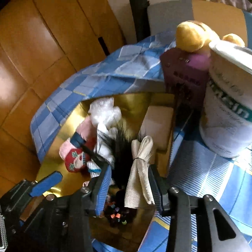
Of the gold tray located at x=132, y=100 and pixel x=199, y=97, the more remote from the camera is the gold tray located at x=132, y=100.
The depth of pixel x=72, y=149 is 9.5 inches.
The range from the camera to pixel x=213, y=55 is 3.6 inches.
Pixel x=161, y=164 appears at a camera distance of 7.2 inches.
